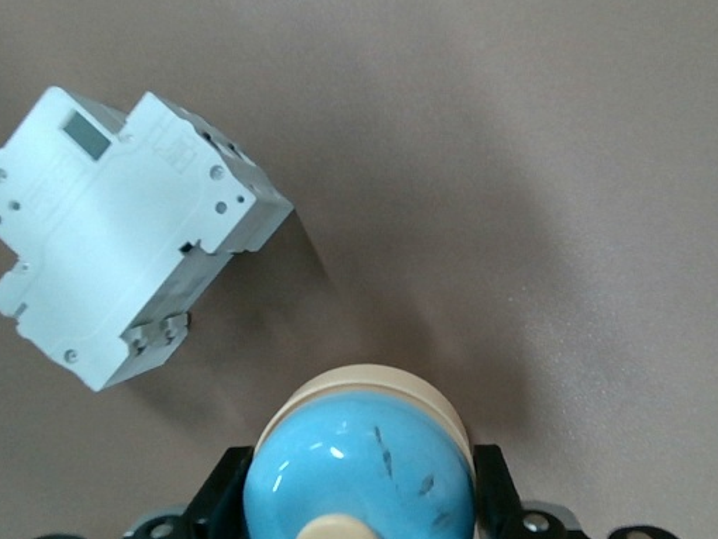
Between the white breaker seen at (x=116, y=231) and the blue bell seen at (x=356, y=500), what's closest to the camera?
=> blue bell
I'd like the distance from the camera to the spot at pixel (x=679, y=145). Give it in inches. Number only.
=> 6
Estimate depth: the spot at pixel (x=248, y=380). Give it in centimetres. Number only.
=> 19
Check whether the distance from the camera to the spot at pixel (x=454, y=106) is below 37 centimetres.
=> Yes.
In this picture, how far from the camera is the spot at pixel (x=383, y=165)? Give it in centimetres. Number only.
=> 17
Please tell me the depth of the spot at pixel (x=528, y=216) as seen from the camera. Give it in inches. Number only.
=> 7
